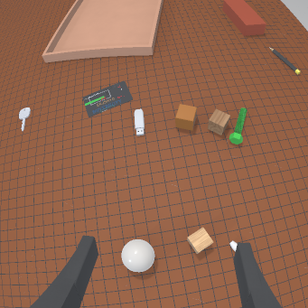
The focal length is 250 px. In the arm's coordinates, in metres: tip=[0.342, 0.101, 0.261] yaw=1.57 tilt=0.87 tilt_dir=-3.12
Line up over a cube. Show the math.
Cube: pixel (200, 240)
Going straight down, the gripper lands at: (174, 264)
Offset right in the image ≈ 0.031 m
Offset up in the image ≈ 0.031 m
Image right, in the arm's axes = (cos(yaw), sin(yaw)) = (cos(1.57), sin(1.57)) = (0.001, 1.000)
Image up, in the arm's axes = (-sin(yaw), cos(yaw)) = (-1.000, 0.001)
Move = offset right × image right + offset up × image up = 0.031 × (0.001, 1.000) + 0.031 × (-1.000, 0.001) = (-0.031, 0.031) m
Target = tip + move = (0.342, 0.101) + (-0.031, 0.031) = (0.311, 0.132) m
Length of the move = √((-0.031)² + 0.031²) = 0.044 m
Lined up to begin with (within 0.02 m)? 0.044 ≥ 0.02, so no
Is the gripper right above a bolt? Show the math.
Bolt: pixel (238, 127)
Going straight down, the gripper lands at: (174, 264)
Offset right in the image ≈ 0.093 m
Offset up in the image ≈ 0.209 m
Image right, in the arm's axes = (cos(yaw), sin(yaw)) = (cos(1.57), sin(1.57)) = (0.001, 1.000)
Image up, in the arm's axes = (-sin(yaw), cos(yaw)) = (-1.000, 0.001)
Move = offset right × image right + offset up × image up = 0.093 × (0.001, 1.000) + 0.209 × (-1.000, 0.001) = (-0.209, 0.093) m
Target = tip + move = (0.342, 0.101) + (-0.209, 0.093) = (0.133, 0.194) m
Length of the move = √((-0.209)² + 0.093²) = 0.229 m
Lined up (within 0.02 m)? 0.229 ≥ 0.02, so no
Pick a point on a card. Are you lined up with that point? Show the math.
Card: pixel (106, 98)
Going straight down, the gripper lands at: (174, 264)
Offset right in the image ≈ -0.136 m
Offset up in the image ≈ 0.276 m
Image right, in the arm's axes = (cos(yaw), sin(yaw)) = (cos(1.57), sin(1.57)) = (0.001, 1.000)
Image up, in the arm's axes = (-sin(yaw), cos(yaw)) = (-1.000, 0.001)
Move = offset right × image right + offset up × image up = -0.136 × (0.001, 1.000) + 0.276 × (-1.000, 0.001) = (-0.276, -0.136) m
Target = tip + move = (0.342, 0.101) + (-0.276, -0.136) = (0.066, -0.035) m
Length of the move = √((-0.276)² + (-0.136)²) = 0.308 m
Lined up (within 0.02 m)? 0.308 ≥ 0.02, so no
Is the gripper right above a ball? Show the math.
Ball: pixel (137, 256)
Going straight down, the gripper lands at: (174, 264)
Offset right in the image ≈ -0.044 m
Offset up in the image ≈ 0.007 m
Image right, in the arm's axes = (cos(yaw), sin(yaw)) = (cos(1.57), sin(1.57)) = (0.001, 1.000)
Image up, in the arm's axes = (-sin(yaw), cos(yaw)) = (-1.000, 0.001)
Move = offset right × image right + offset up × image up = -0.044 × (0.001, 1.000) + 0.007 × (-1.000, 0.001) = (-0.007, -0.044) m
Target = tip + move = (0.342, 0.101) + (-0.007, -0.044) = (0.335, 0.057) m
Length of the move = √((-0.007)² + (-0.044)²) = 0.045 m
Lined up (within 0.02 m)? 0.045 ≥ 0.02, so no
